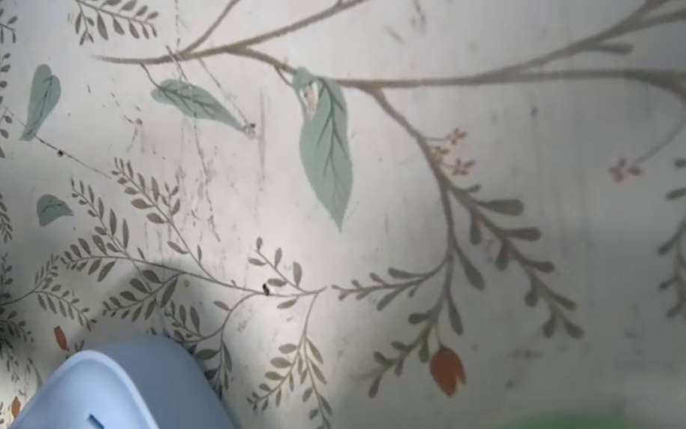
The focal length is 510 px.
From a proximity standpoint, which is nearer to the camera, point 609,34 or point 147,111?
point 609,34

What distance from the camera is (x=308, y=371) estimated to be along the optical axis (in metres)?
0.137

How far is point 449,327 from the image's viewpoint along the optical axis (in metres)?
0.121

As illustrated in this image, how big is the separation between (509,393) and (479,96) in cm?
6.2

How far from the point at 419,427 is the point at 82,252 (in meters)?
0.138

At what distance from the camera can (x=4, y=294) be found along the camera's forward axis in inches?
8.19

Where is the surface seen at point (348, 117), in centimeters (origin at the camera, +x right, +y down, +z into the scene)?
(0.0, -2.2, 13.4)

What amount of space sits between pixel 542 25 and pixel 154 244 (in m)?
0.123

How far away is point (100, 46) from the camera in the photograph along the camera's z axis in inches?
7.00

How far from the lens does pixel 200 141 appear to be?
157 mm

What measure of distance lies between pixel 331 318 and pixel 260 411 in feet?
0.121

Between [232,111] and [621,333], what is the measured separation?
0.365 ft

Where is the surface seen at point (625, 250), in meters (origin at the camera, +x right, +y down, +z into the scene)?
(0.055, 0.007, 0.106)

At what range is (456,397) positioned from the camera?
0.119 m

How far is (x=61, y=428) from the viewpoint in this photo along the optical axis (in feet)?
0.462

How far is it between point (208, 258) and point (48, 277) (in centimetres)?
8.7

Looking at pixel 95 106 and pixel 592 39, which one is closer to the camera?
pixel 592 39

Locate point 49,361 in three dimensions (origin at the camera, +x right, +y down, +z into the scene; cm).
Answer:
(-12.2, 5.7, 19.2)

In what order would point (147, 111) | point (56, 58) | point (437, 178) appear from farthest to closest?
point (56, 58), point (147, 111), point (437, 178)

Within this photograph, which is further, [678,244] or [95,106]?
[95,106]

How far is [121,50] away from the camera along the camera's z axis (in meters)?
0.173

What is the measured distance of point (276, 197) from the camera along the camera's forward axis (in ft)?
0.471

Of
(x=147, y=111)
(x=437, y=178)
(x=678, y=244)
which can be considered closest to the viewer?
(x=678, y=244)
